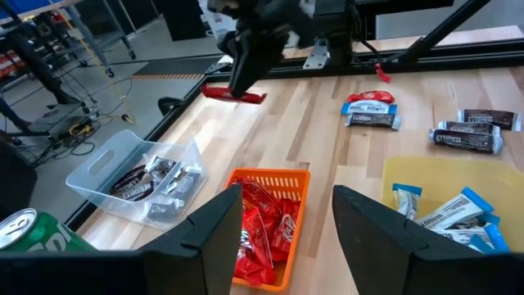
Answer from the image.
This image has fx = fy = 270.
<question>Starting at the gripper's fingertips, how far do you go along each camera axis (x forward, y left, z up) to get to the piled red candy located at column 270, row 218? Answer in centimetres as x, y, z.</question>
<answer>23.7, 0.2, -7.0</answer>
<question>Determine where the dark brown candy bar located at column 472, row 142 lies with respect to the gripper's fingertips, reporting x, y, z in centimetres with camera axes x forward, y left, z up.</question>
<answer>26.1, -28.3, 3.0</answer>
